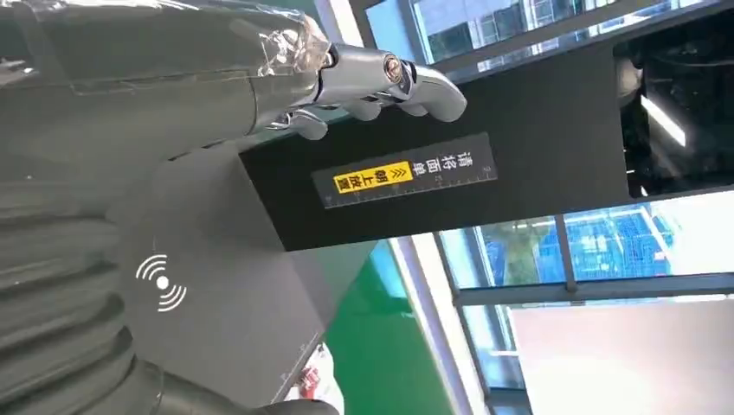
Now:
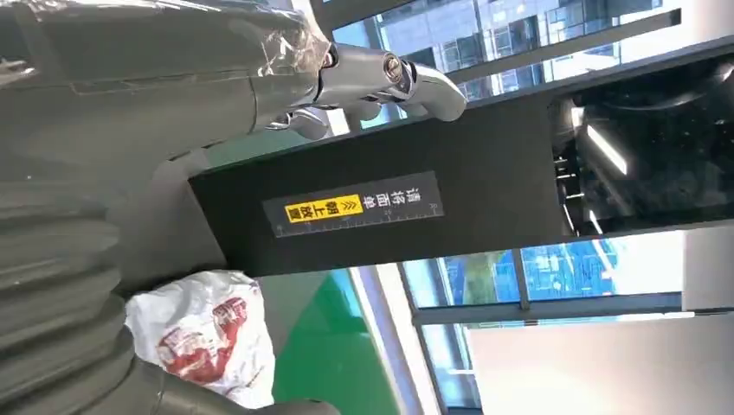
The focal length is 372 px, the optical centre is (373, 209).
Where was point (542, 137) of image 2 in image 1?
[607, 88]
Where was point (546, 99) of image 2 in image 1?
[609, 48]
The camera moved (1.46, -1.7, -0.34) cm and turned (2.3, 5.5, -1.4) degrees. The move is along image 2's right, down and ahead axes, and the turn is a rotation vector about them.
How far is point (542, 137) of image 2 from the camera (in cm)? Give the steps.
In image 1: (607, 88)
Lens distortion: small
Without the rotation = (607, 88) rotated by (-2.3, -5.5, 1.4) degrees = (560, 115)
Disparity in y = 115 - 137 = -22 px
Pixels from centre = 115 - 209 = -94 px
Depth = (focal length * move down - pixels from centre * move ahead) / disparity = (372 * (-1.7) - (-94) * (-0.34)) / (-22) = (-632.4 - 31.96) / (-22) = -664.36 / (-22) = 30.2 cm
